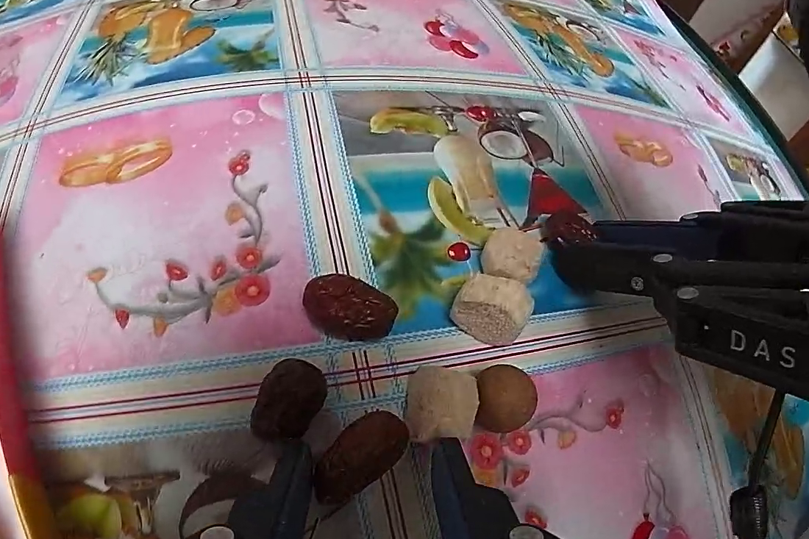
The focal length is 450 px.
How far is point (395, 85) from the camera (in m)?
0.205
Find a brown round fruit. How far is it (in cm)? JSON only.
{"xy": [504, 387], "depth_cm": 12.9}
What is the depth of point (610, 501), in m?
0.140
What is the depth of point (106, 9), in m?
0.212
